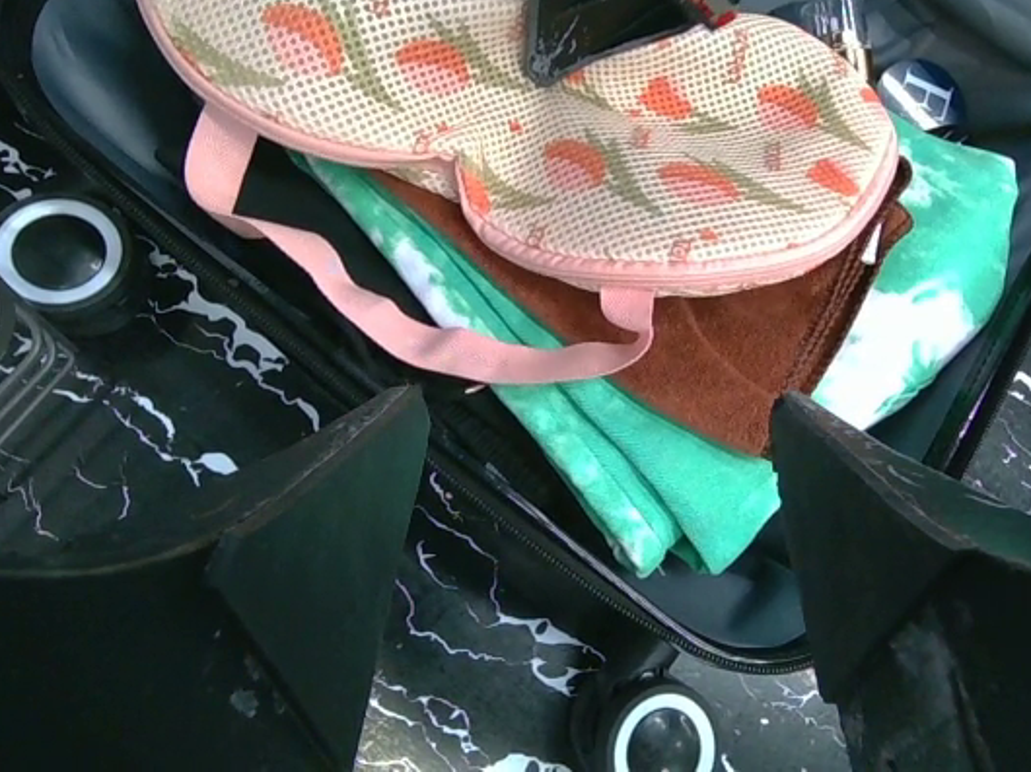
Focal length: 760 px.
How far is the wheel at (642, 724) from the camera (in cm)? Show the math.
Actual size: about 4.9 cm
Edge pixels: (600, 724), (712, 724)
Size in pixels = 712 - 600 = 112 px
Depth = focal length * actual size / size in pixels = 760 * 4.9 / 112 = 33.3 cm
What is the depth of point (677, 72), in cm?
31.5
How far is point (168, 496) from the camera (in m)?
0.341
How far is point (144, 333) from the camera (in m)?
0.358
